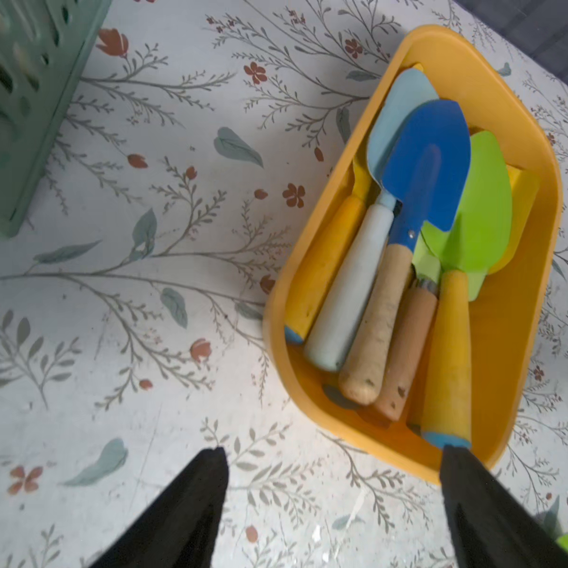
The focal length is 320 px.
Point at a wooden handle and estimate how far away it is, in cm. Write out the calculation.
Location: (366, 361)
Opposite edges: (355, 401), (395, 244)
Apparent size = sqrt((395 - 355)**2 + (401 - 244)**2) = 162 px
Actual size ~ 9.0 cm
Depth = focal length * actual size / apparent size = 320 * 9.0 / 162 = 17.8 cm
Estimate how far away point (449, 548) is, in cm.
23.5
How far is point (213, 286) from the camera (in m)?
0.19
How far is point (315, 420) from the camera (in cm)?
13.7
